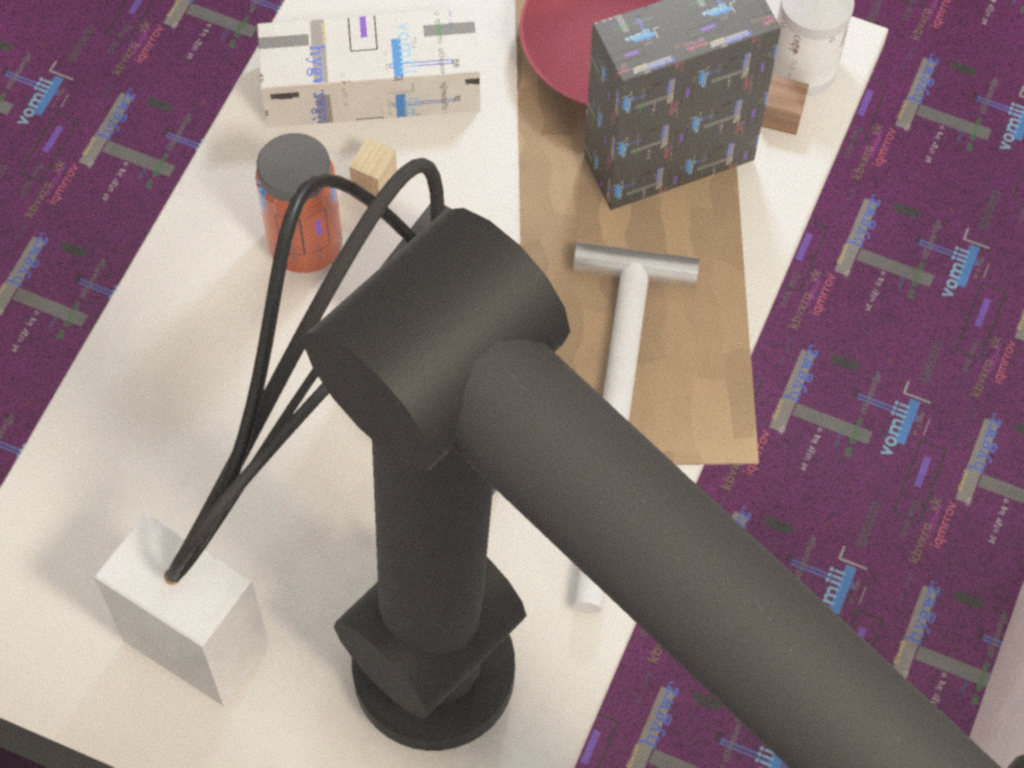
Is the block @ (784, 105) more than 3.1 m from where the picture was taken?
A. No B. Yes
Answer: A
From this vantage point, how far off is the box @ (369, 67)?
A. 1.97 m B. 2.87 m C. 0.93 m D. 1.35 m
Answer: A
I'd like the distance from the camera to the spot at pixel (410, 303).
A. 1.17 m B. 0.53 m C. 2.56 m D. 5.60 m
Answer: A
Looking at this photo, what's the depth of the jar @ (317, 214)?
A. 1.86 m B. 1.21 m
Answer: A
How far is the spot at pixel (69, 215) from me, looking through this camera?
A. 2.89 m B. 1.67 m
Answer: A
